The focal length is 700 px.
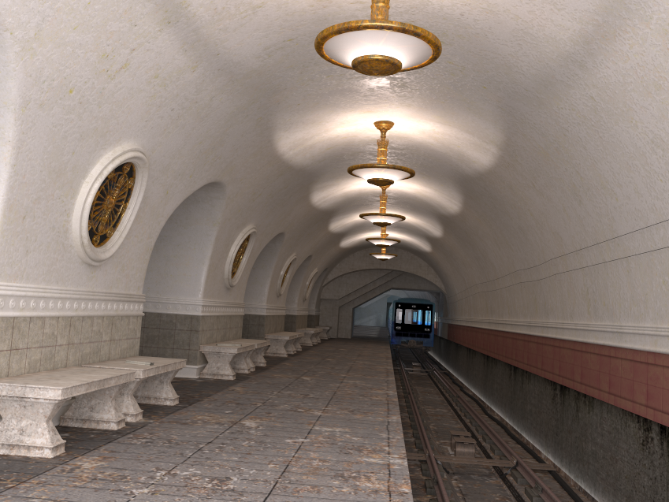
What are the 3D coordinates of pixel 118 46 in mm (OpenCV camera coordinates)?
(-1666, -1580, 5365)

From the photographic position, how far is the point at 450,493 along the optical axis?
872 centimetres

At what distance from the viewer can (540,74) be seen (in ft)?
22.3

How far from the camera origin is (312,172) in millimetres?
12734

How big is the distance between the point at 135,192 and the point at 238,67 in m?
1.66

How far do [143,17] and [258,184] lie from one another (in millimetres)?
5960

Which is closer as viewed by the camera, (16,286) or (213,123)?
(16,286)

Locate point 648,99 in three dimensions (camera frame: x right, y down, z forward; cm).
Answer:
(253, -122, 562)

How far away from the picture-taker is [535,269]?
39.6 feet

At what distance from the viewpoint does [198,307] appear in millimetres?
11025

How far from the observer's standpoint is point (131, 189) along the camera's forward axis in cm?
716

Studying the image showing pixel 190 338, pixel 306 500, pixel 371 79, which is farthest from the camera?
pixel 190 338

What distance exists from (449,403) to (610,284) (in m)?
11.2

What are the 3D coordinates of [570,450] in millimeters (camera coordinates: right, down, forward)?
(3437, 2898, 10210)

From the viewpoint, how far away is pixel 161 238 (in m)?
11.0

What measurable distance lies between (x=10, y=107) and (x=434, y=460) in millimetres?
7263

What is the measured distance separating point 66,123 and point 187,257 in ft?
18.7

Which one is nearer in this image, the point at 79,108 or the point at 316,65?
the point at 79,108

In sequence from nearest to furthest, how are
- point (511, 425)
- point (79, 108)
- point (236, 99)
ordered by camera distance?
1. point (79, 108)
2. point (236, 99)
3. point (511, 425)

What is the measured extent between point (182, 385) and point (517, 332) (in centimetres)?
724

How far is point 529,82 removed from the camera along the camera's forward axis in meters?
7.10

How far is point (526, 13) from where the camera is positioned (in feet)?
19.2
